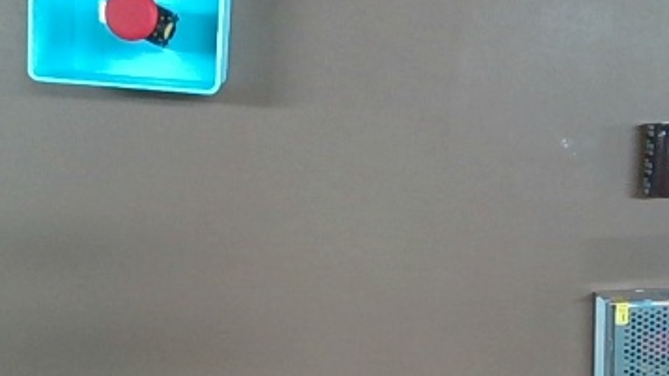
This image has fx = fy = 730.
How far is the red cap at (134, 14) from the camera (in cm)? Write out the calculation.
Physical size ~ 3.8 cm
Edge pixels: (105, 14), (157, 14)
Size in the image = 157 - 105 = 52 px
Depth = focal length * physical size / size in the image = 730 * 3.8 / 52 = 53.3 cm
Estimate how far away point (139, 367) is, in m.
0.65
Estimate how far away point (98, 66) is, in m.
0.61
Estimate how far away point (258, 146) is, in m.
0.62
